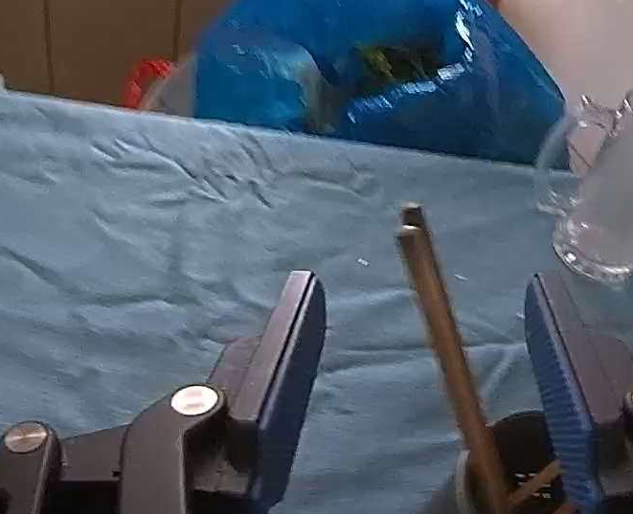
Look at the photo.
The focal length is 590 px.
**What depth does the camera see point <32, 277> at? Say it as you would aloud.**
Fourteen inches

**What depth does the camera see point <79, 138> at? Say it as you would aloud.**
Eighteen inches

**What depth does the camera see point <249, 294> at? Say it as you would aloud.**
Sixteen inches

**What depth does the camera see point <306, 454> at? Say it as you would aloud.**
Thirteen inches

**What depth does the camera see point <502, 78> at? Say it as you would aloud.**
Twenty-five inches

